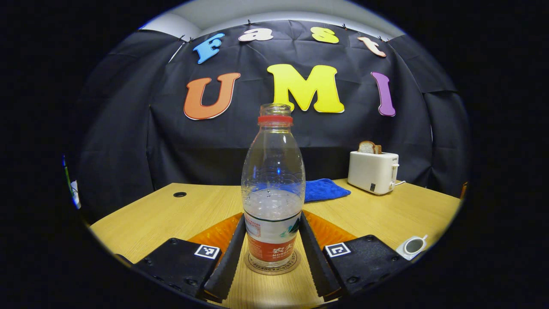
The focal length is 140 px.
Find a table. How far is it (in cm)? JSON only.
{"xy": [171, 214], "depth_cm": 26.2}
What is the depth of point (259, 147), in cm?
10.4
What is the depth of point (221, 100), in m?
0.53
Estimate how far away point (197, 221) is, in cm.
25.8
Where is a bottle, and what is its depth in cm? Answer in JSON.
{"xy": [273, 189], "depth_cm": 9.9}
